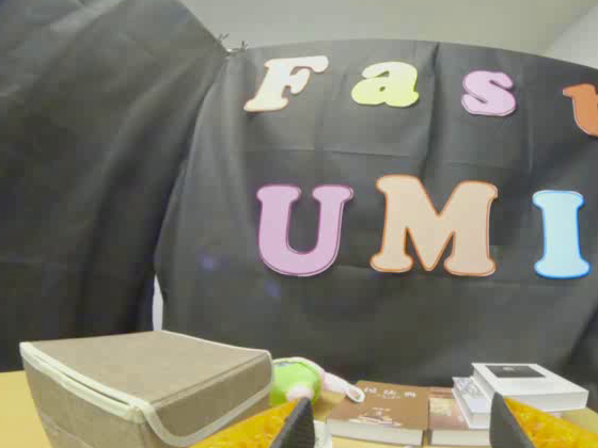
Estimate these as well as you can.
Which is further into the scene, pixel x=372, y=141 or the green soft toy seen at x=298, y=379?
Pixel x=372, y=141.
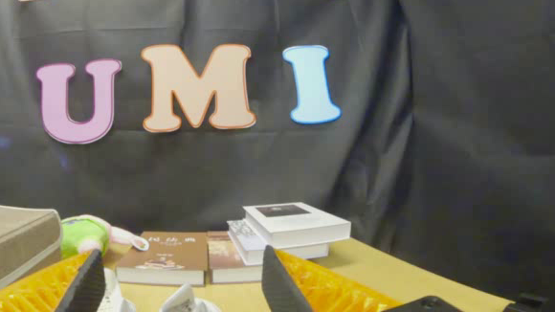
Which is further into the scene, pixel x=374, y=202 or the green toy seen at x=87, y=234?
Pixel x=374, y=202.
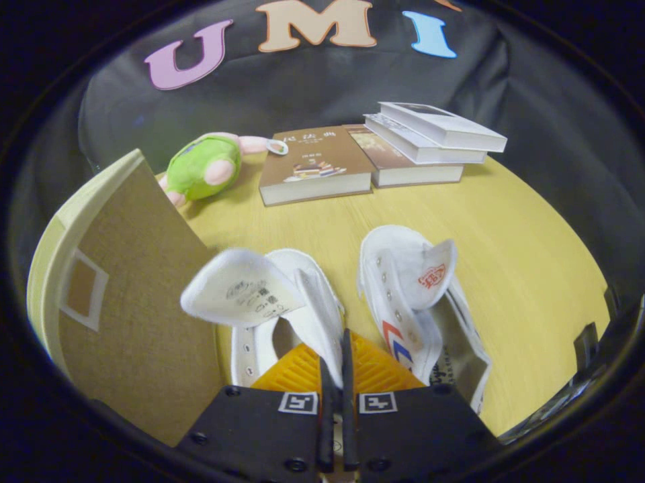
Which is further into the scene, pixel x=312, y=115 or pixel x=304, y=162?
Pixel x=312, y=115.
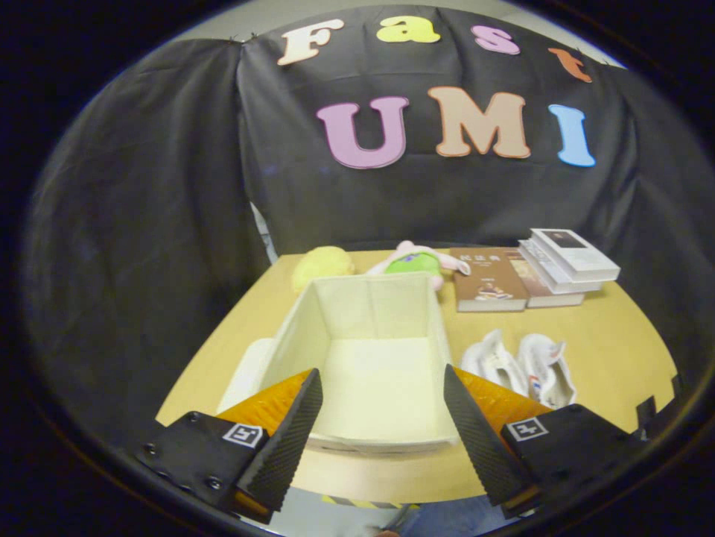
Which is further into the scene, pixel x=302, y=213 or pixel x=232, y=396?
Pixel x=302, y=213.
